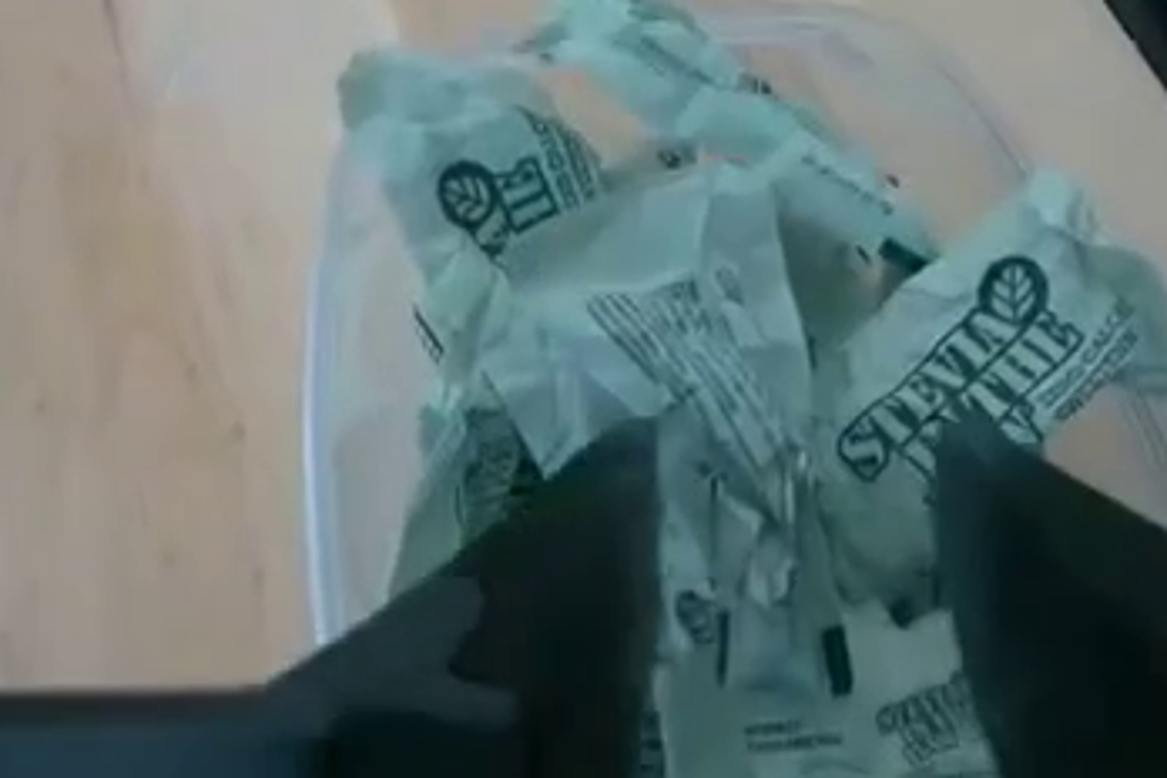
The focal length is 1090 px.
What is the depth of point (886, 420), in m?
0.12
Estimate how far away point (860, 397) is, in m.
0.12
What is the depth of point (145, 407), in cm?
15.8
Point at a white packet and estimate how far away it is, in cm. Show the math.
Pixel: (1034, 320)
Endpoints: (819, 490), (1145, 260)
Apparent size = √((1145 − 819)² + (490 − 260)²) = 399 px
Physical size ≈ 4.6 cm
Depth = focal length × physical size / apparent size = 1090 × 4.6 / 399 = 12.6 cm
